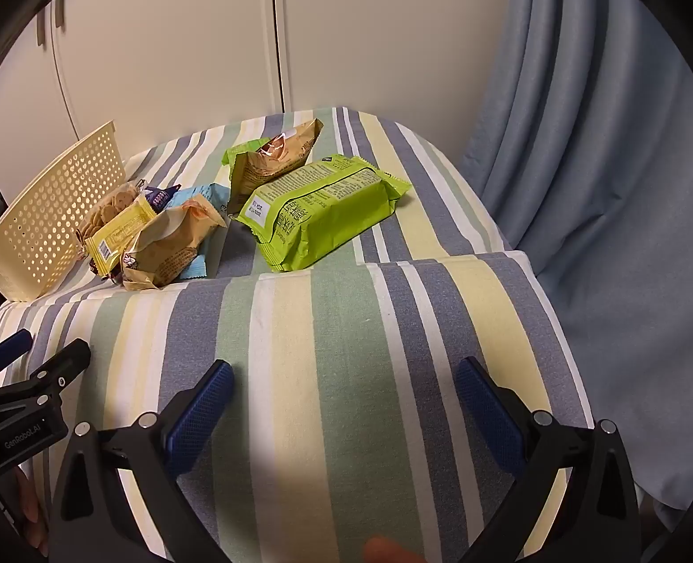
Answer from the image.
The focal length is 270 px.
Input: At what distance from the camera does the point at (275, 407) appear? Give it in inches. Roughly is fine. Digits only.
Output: 4
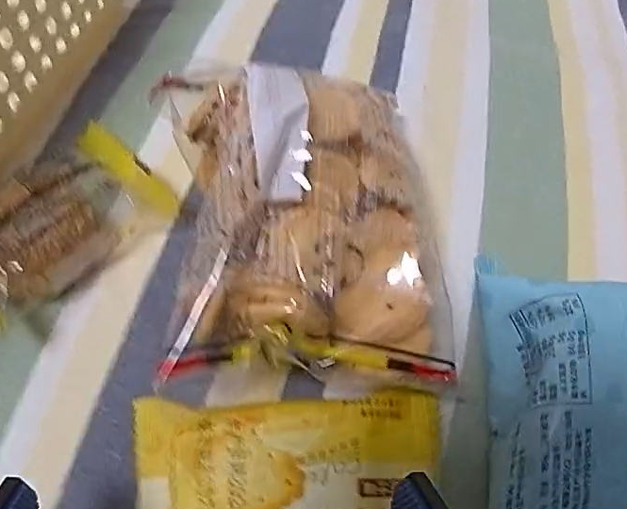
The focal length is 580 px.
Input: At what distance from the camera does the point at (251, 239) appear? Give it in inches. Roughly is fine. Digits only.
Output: 5
